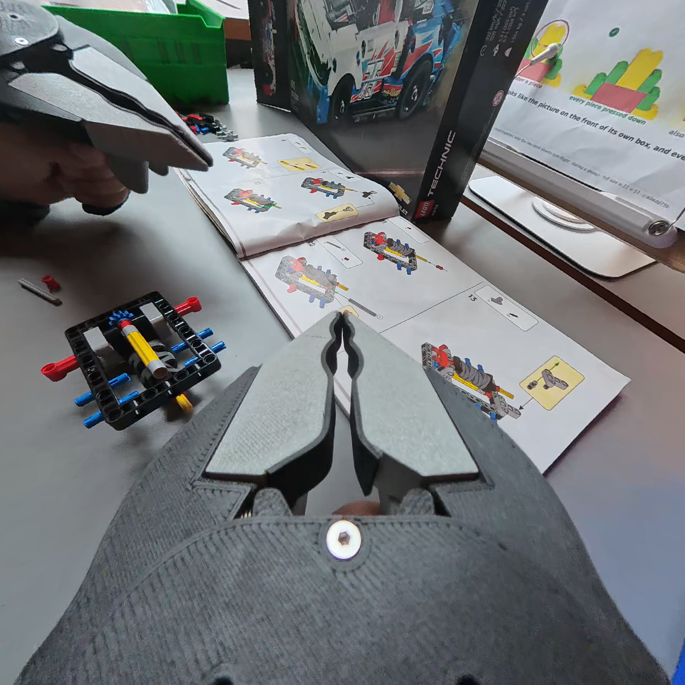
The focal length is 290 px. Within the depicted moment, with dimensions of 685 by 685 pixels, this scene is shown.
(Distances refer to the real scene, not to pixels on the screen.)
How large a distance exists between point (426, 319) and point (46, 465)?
255mm

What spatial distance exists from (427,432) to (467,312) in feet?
0.656

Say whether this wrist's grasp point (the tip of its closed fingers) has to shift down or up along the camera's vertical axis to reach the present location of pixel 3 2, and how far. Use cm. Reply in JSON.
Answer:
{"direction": "up", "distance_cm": 19.3}

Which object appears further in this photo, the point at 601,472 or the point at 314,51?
the point at 314,51

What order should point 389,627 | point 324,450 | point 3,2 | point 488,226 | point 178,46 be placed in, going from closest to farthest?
point 389,627, point 324,450, point 3,2, point 488,226, point 178,46

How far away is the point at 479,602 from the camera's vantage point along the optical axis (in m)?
0.043

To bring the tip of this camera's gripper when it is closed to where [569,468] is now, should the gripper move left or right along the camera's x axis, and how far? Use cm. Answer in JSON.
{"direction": "right", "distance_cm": 14.2}

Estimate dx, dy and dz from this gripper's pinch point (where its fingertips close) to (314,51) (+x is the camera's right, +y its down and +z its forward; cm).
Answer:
(-3.8, -38.6, 24.3)

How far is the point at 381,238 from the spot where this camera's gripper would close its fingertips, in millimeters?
179

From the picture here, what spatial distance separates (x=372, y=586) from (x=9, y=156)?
33.7 cm

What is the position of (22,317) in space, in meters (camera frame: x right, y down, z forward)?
(-0.226, -0.018, 0.203)

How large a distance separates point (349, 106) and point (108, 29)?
33.7cm

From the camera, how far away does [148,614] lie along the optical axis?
41mm

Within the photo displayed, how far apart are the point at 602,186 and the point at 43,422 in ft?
1.475

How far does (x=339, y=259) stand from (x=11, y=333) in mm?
245

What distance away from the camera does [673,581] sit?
14.9 cm

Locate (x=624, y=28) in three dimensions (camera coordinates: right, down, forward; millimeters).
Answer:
(238, -266, 243)

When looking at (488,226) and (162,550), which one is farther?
(488,226)

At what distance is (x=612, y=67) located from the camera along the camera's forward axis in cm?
25.0

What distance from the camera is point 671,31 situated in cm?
22.7

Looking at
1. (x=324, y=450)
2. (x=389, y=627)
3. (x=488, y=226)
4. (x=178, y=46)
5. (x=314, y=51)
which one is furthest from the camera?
(x=178, y=46)

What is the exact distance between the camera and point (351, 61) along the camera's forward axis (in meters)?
0.338

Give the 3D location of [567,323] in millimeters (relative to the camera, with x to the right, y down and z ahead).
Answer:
(203, -17, 259)

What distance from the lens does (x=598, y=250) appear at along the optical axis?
336 mm

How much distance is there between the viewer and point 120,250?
0.837 ft

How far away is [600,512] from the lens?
0.544 feet
